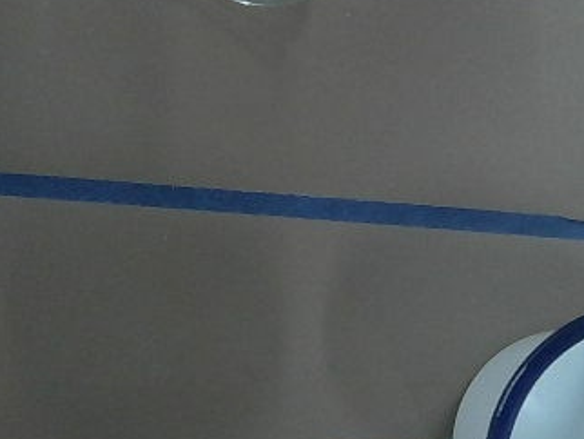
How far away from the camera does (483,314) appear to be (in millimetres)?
330

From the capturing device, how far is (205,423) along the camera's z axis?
0.33 metres

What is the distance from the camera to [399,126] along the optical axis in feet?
1.13

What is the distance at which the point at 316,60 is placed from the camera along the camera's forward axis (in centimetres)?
34.9

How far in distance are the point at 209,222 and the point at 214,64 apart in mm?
65

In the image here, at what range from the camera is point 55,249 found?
0.34 m

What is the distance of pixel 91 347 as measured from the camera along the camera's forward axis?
33.0cm

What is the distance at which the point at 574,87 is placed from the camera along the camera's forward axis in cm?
34.5

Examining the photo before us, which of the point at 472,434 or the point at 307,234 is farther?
the point at 307,234

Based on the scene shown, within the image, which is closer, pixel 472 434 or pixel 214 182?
pixel 472 434

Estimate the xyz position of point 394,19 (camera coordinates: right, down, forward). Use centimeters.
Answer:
(4.3, -8.3, 35.1)

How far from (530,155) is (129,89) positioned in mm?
165

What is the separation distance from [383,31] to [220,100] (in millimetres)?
73

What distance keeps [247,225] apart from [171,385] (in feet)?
0.23

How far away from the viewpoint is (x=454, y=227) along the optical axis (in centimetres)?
33.6

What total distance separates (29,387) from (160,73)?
134 mm

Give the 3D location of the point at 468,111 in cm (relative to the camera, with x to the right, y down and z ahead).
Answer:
(7.3, -4.4, 34.4)

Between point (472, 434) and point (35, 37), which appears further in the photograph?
point (35, 37)

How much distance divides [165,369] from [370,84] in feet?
0.46

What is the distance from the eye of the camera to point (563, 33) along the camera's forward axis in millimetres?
349

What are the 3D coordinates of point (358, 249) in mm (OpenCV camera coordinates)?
(27, 12, 335)
